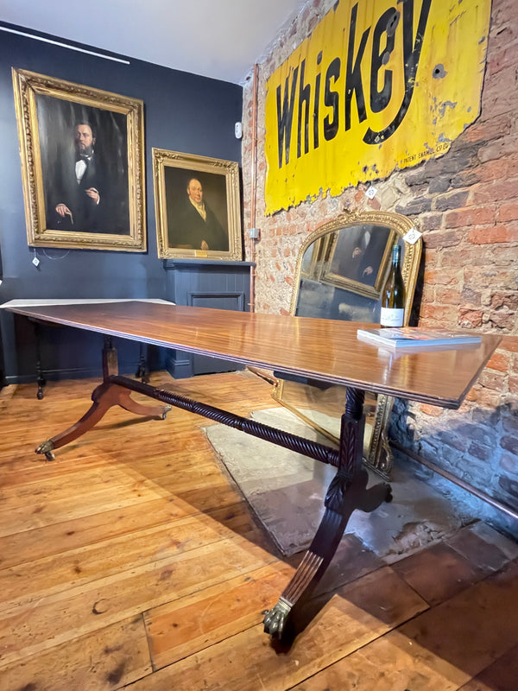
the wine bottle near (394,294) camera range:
5.3 ft.
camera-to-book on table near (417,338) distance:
3.7 ft.
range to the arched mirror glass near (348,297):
7.2 ft.
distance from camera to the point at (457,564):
4.4 ft.
